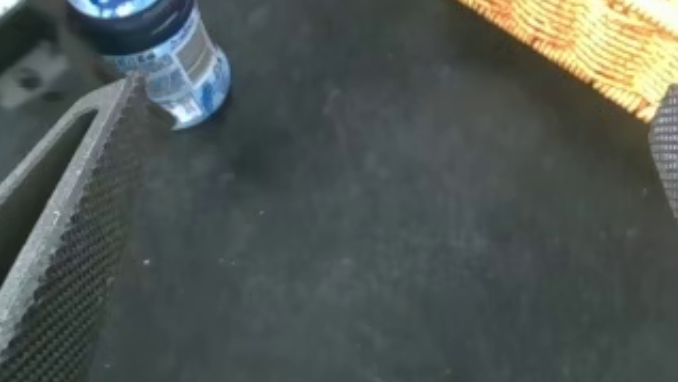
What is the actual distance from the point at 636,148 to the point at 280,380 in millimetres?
176

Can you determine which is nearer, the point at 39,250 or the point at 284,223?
the point at 39,250

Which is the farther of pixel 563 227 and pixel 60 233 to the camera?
pixel 563 227

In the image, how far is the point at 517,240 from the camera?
11.17 inches

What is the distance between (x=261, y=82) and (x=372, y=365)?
0.452 ft

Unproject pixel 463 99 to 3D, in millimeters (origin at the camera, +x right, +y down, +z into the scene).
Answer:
(56, -41, 309)

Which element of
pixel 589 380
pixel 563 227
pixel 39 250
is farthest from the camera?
pixel 563 227

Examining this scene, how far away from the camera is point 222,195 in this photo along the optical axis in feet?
0.996

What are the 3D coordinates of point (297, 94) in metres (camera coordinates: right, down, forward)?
(-0.019, -0.045, 0.319)

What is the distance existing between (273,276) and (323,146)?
6.1cm

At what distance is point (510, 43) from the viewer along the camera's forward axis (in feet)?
1.039

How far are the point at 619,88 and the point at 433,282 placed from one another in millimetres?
115

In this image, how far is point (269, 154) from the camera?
0.309 m

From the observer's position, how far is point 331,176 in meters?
0.302

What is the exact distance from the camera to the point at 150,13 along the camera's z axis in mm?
251

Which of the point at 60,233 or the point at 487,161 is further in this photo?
the point at 487,161

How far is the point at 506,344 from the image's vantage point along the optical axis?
0.269 meters

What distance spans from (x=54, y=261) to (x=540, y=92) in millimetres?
256

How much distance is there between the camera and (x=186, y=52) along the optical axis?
277mm

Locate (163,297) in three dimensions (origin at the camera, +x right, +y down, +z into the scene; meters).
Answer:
(-0.072, 0.043, 0.290)

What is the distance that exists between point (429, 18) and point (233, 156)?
0.373 ft

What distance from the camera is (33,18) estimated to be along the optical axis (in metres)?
0.216

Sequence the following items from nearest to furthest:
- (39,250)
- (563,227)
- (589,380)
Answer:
(39,250), (589,380), (563,227)
